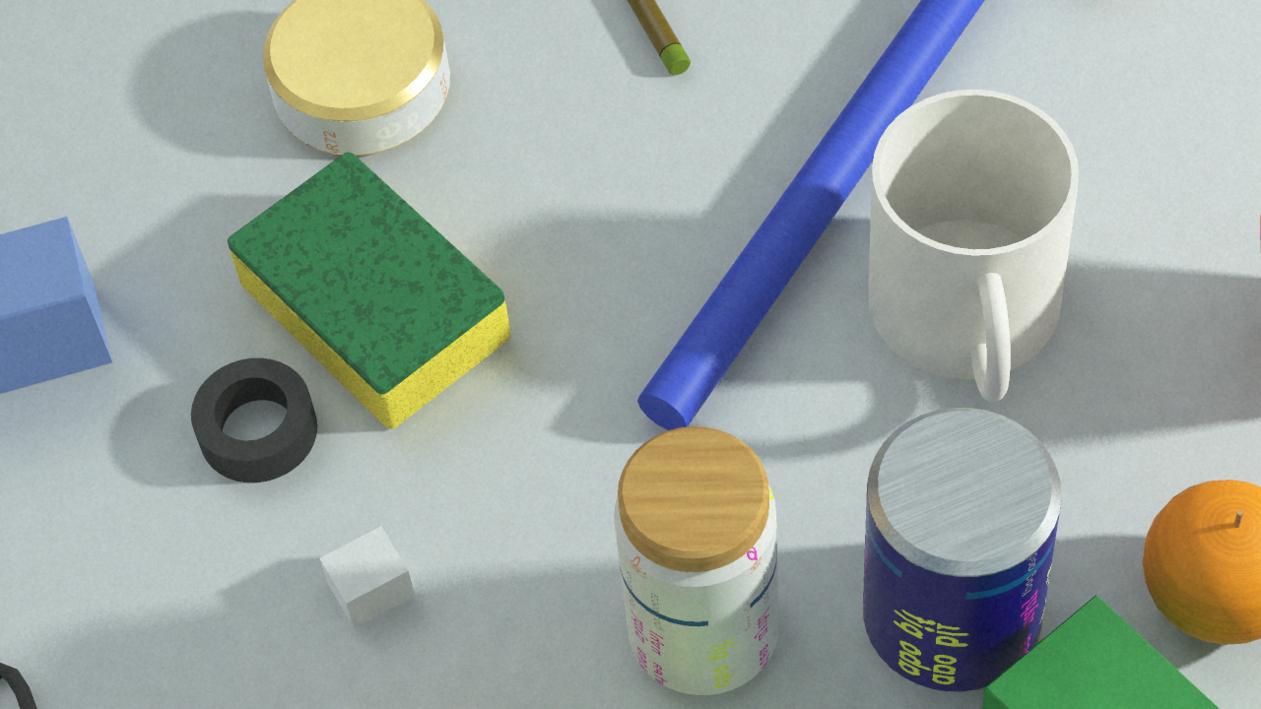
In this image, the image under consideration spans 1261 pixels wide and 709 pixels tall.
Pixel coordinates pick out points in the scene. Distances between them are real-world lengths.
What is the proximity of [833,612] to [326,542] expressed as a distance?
0.219 metres

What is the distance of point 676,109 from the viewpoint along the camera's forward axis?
50.19 inches

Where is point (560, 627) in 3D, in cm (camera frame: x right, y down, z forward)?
(-2.9, 11.4, 113.3)

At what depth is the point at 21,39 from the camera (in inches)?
51.98

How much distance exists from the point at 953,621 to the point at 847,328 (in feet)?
0.641

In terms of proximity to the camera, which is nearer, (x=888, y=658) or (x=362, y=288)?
(x=888, y=658)

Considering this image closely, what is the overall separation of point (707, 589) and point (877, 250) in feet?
0.654

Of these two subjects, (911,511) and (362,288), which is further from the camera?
(362,288)

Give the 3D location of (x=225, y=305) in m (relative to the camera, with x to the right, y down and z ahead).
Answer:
(-0.184, -0.022, 1.230)

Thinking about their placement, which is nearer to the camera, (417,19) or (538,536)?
(538,536)

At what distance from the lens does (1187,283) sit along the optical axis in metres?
1.207

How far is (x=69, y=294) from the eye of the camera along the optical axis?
1169 mm

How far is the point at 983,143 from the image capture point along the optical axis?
1.177 meters

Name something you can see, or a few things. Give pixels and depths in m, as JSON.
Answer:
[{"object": "can", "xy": [357, 72], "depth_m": 1.253}, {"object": "mug", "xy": [970, 200], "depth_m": 1.214}]

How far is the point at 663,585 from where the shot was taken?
40.53 inches

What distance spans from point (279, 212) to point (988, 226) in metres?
0.319

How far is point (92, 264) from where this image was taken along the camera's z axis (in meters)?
1.246

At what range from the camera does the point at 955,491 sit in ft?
3.383
